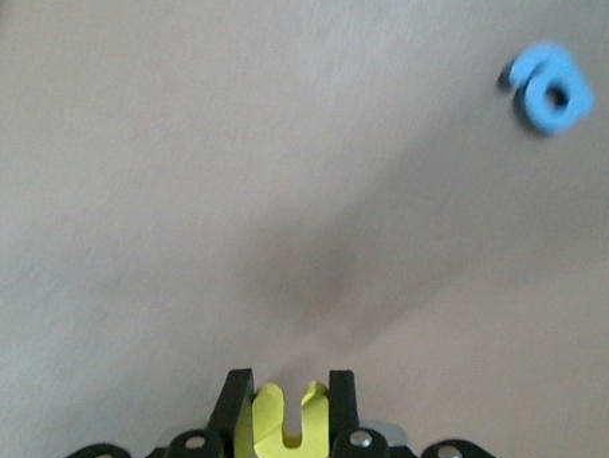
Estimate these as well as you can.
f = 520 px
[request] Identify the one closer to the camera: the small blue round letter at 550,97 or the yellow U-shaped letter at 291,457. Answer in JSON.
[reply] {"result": "yellow U-shaped letter"}
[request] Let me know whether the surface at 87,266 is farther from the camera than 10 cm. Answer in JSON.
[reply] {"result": true}
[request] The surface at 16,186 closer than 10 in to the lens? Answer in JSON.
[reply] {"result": true}
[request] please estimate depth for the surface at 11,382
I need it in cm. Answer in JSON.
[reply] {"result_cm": 20.5}
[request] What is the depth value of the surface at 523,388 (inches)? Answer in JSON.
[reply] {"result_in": 8.5}
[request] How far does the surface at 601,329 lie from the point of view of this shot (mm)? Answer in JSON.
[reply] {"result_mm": 214}
